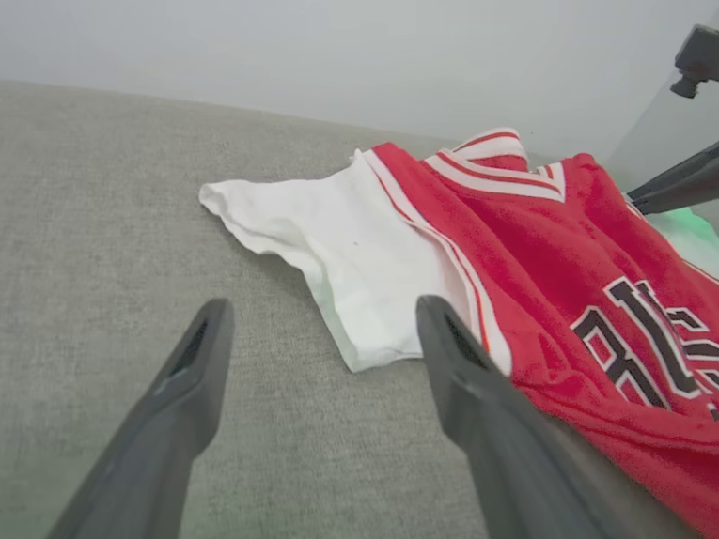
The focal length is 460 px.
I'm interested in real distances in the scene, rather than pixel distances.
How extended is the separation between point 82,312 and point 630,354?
24.7cm

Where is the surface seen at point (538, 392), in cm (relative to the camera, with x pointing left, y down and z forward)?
(-7.2, 5.0, 19.6)

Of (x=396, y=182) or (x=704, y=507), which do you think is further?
(x=396, y=182)

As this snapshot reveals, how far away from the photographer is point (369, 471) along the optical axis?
0.166 m

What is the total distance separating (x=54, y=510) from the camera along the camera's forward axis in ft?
0.425

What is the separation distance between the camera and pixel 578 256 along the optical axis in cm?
25.2

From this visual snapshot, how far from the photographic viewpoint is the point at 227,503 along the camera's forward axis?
0.146 metres

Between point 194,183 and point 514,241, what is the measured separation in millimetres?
182

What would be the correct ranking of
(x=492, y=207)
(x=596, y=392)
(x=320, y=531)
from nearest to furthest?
(x=320, y=531)
(x=596, y=392)
(x=492, y=207)

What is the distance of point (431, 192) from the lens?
275 mm

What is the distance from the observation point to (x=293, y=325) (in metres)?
0.198

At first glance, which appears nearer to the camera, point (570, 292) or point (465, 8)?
point (570, 292)

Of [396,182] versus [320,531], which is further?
[396,182]

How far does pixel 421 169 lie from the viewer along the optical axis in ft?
0.942

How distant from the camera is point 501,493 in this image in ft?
0.234

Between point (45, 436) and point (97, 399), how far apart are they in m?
0.018

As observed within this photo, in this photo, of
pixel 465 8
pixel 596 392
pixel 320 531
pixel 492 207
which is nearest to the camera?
pixel 320 531

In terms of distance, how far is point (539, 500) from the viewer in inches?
2.60

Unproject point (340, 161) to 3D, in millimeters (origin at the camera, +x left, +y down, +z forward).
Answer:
(13, -73, 309)

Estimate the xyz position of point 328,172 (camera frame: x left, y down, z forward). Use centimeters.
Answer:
(2.0, -6.3, 29.3)

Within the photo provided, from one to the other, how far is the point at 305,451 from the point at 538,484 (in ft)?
0.363

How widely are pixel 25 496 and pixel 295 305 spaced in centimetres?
11.4

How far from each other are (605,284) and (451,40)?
0.365m
